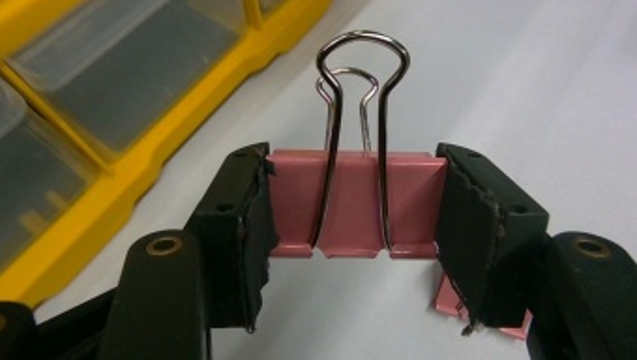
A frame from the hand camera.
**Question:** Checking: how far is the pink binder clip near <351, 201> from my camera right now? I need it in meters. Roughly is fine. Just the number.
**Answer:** 0.10

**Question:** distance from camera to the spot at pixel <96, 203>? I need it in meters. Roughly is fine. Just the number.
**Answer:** 0.20

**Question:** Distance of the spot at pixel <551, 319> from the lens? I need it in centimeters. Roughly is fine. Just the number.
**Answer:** 7

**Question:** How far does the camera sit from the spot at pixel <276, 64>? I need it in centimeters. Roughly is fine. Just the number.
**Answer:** 27

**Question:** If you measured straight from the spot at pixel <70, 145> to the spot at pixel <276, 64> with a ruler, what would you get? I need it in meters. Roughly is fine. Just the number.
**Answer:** 0.13

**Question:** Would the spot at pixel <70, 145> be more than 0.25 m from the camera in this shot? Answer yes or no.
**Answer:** No

